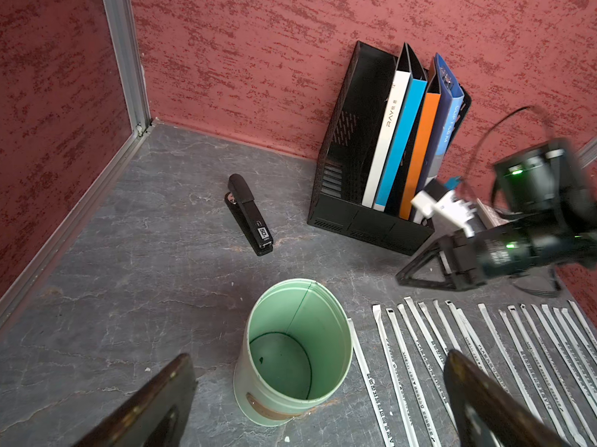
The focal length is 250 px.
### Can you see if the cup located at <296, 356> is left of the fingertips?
Yep

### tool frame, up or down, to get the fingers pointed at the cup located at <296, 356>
Move down.

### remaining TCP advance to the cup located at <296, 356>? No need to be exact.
Something like 7 inches.

